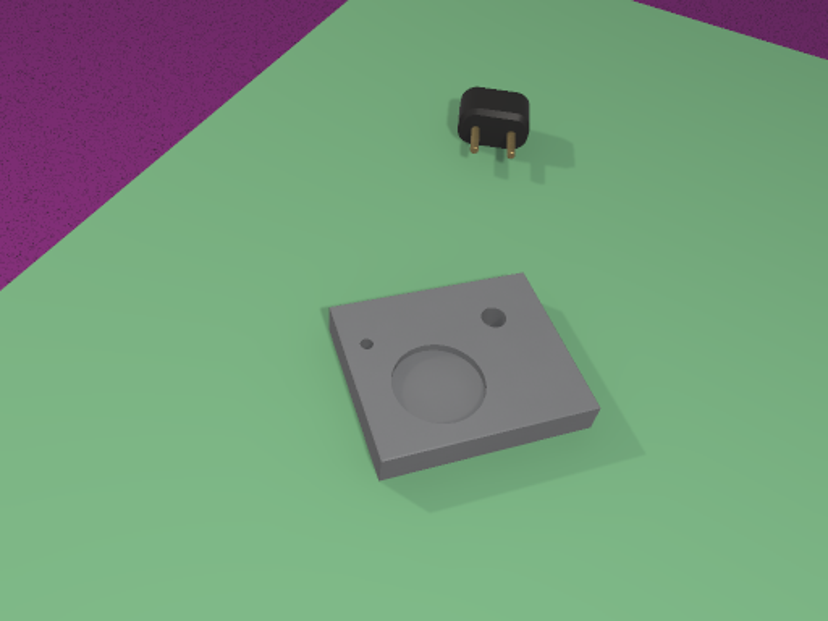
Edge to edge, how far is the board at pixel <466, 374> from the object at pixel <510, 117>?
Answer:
~8.5 centimeters.
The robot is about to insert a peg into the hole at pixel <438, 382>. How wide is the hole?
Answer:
~3.6 centimeters.
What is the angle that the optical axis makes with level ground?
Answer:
~49°.
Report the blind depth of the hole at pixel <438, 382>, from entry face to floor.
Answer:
~0.4 centimeters.
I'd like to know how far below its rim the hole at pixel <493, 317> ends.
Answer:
~1.0 centimeters.
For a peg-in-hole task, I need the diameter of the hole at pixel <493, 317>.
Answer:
~1.0 centimeters.
